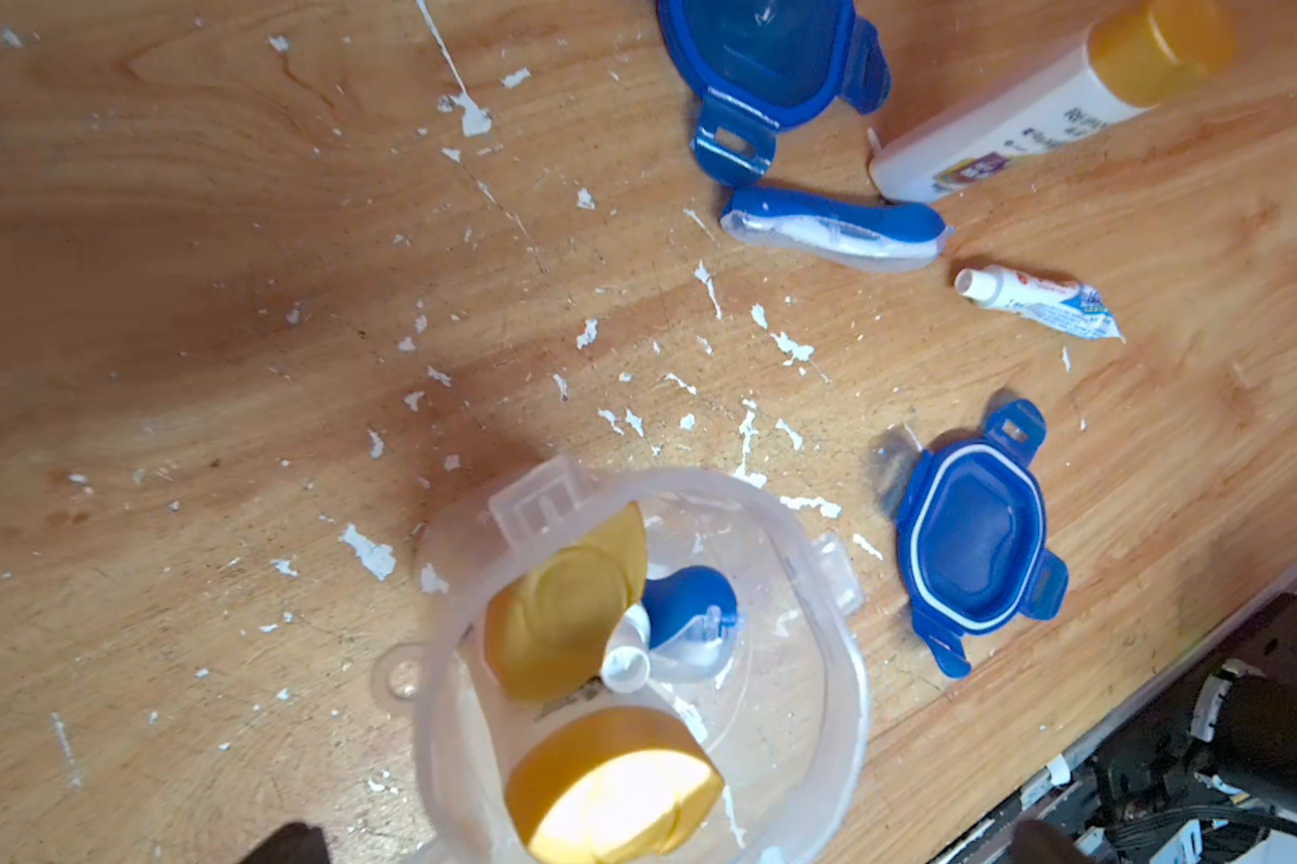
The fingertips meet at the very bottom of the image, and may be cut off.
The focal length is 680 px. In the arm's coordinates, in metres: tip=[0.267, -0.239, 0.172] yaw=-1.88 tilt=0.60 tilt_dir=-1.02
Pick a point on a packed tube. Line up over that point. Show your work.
Packed tube: at (626, 666)
Where the gripper would land: (596, 762)
Error right in the picture ≈ 0.009 m
Error up in the picture ≈ 0.013 m
Picture right, in the arm's axes = (cos(yaw), sin(yaw)) = (cos(-1.88), sin(-1.88)) = (-0.304, -0.953)
Picture up, in the arm's axes = (-sin(yaw), cos(yaw)) = (0.953, -0.304)
Move = error right × picture right + error up × picture up = 0.009 × (-0.304, -0.953) + 0.013 × (0.953, -0.304) = (0.010, -0.013) m
Target = tip + move = (0.267, -0.239) + (0.010, -0.013) = (0.277, -0.252) m
Distance to move = √(0.010² + (-0.013)²) = 0.016 m
Lined up before the move (within 0.02 m)? 0.016 < 0.02, so yes
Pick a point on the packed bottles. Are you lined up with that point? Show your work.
Packed bottles: at (609, 808)
Where the gripper would land: (596, 762)
Error right in the picture ≈ 0.003 m
Error up in the picture ≈ -0.009 m
Picture right, in the arm's axes = (cos(yaw), sin(yaw)) = (cos(-1.88), sin(-1.88)) = (-0.304, -0.953)
Picture up, in the arm's axes = (-sin(yaw), cos(yaw)) = (0.953, -0.304)
Move = error right × picture right + error up × picture up = 0.003 × (-0.304, -0.953) + (-0.009) × (0.953, -0.304) = (-0.009, 0.000) m
Target = tip + move = (0.267, -0.239) + (-0.009, 0.000) = (0.258, -0.239) m
Distance to move = √((-0.009)² + 0.000²) = 0.009 m
Lined up (within 0.02 m)? 0.009 < 0.02, so yes
